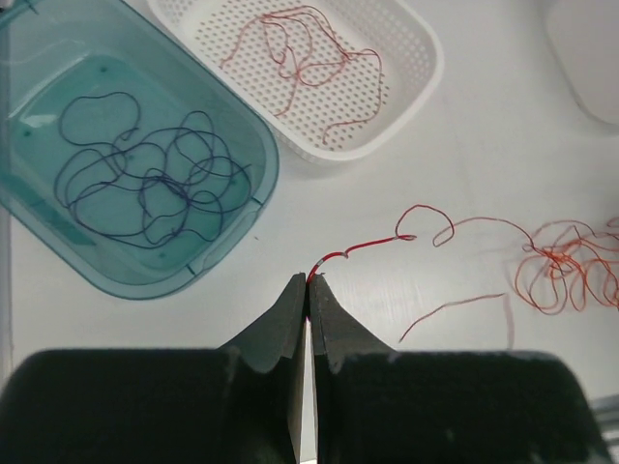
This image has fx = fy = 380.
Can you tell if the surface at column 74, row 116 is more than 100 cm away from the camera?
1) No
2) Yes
1) No
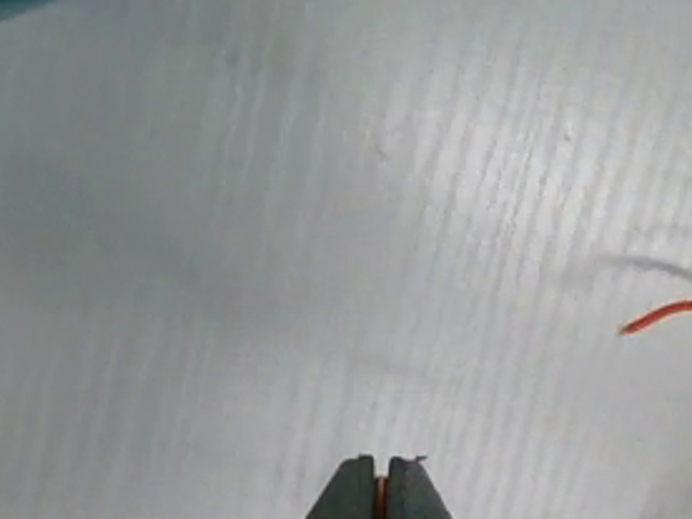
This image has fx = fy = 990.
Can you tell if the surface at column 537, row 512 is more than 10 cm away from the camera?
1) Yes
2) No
1) Yes
